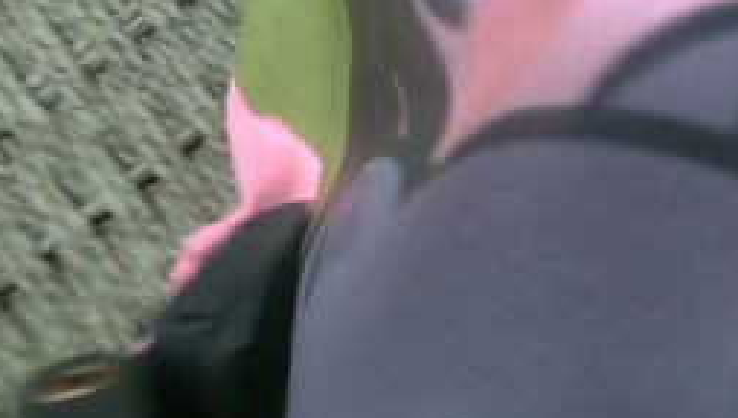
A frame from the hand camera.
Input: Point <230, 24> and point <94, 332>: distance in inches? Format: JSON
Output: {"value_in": 2.3}
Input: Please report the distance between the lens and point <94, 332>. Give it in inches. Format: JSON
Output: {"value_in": 4.5}
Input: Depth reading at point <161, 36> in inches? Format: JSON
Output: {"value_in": 4.6}
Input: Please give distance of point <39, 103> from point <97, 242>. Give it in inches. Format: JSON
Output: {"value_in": 1.1}
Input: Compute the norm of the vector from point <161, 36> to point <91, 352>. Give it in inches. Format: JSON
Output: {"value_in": 2.2}
